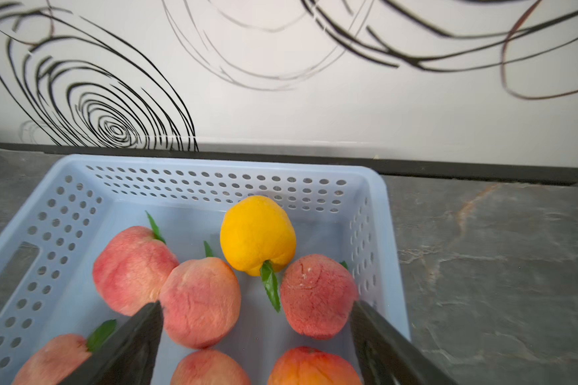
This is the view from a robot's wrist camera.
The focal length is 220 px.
jaw alignment to the orange peach located at 304,366: 3.1 centimetres to the right, then 7.6 centimetres down
sideways move to the pale blue perforated basket located at 91,197: 21.3 centimetres to the left
tool tip to the pink peach located at 319,292: 8.6 centimetres
axial distance tip to the pale blue perforated basket located at 91,197: 18.4 centimetres
the orange-red peach located at 135,262 lateral side: left
